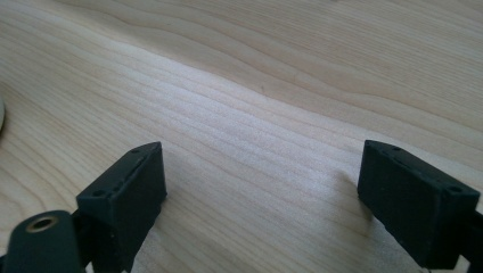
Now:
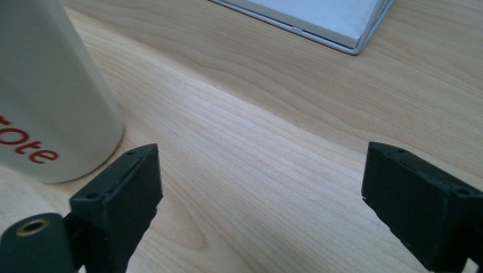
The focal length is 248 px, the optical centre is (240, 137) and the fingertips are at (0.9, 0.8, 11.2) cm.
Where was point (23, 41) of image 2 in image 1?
out of view
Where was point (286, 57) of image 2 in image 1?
[246, 6]
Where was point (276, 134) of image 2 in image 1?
[234, 109]
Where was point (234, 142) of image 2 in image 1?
[174, 125]
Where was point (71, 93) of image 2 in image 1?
out of view
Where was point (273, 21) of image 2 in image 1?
out of view
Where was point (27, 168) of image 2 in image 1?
out of view
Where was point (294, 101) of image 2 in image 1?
[259, 62]
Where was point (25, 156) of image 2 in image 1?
out of view
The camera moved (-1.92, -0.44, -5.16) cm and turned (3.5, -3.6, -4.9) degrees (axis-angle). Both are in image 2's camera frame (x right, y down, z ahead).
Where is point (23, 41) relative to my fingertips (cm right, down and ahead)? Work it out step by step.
Match in image 1: out of view, so can't triangulate
Estimated depth ≈ 9.3 cm
Right of the camera = (x - centre x) × depth / focal length = (23 - 240) × 9.3 / 248 = -8.1 cm
Down from the camera = (y - centre y) × depth / focal length = (41 - 137) × 9.3 / 248 = -3.6 cm
Offset = (right, down, depth) - fingertips = (-8.1, -3.6, 9.3) - (0.9, 0.8, 11.2) = (-9.0, -4.4, -1.9) cm
Between the fingers? no
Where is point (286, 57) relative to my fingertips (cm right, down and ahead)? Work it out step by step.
Match in image 1: (246, 6)
Lens distortion: small
With the camera's turn undone = (246, 6) rotated by (-3.5, 3.6, 4.9) degrees = (271, 26)
Shift in y = 26 - 57 = -31 px
Pixels from centre = 26 - 137 = -111 px
Depth = (focal length × move down - pixels from centre × move ahead) / shift = (248 × (-0.44) - (-111) × (-5.16)) / (-31) = (-109.12 - 572.76) / (-31) = -681.88 / (-31) = 22.0 cm
Right of the camera = (x - centre x) × depth / focal length = (286 - 240) × 22.0 / 248 = 4.1 cm
Down from the camera = (y - centre y) × depth / focal length = (57 - 137) × 22.0 / 248 = -7.1 cm
Offset = (right, down, depth) - fingertips = (4.1, -7.1, 22.0) - (0.9, 0.8, 11.2) = (3.2, -7.9, 10.8) cm
Between the fingers? no
